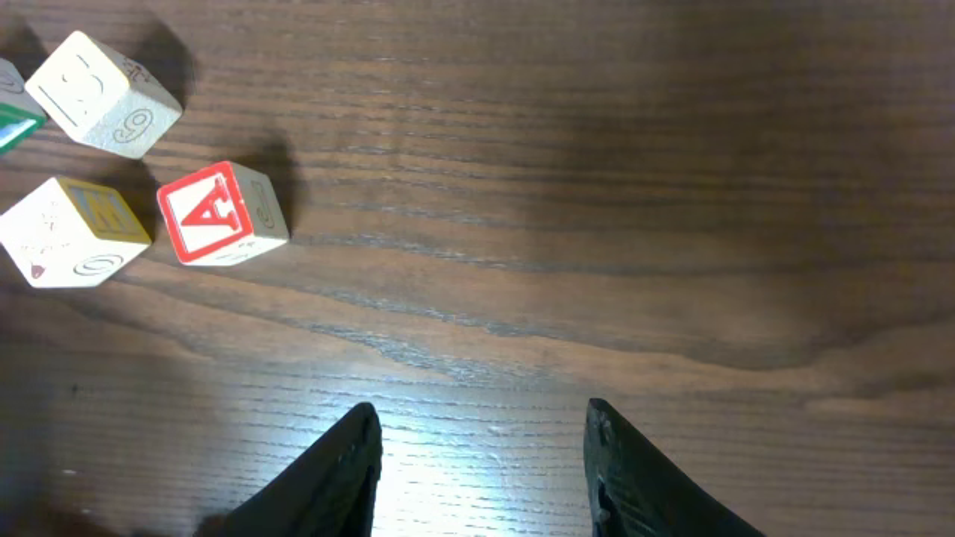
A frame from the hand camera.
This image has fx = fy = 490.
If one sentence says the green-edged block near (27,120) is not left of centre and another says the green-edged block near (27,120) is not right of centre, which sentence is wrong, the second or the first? The first
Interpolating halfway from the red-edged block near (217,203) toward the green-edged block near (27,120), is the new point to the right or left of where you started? Left
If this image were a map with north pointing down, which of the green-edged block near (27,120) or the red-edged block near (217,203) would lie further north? The red-edged block
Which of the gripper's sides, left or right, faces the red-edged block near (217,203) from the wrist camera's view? Left
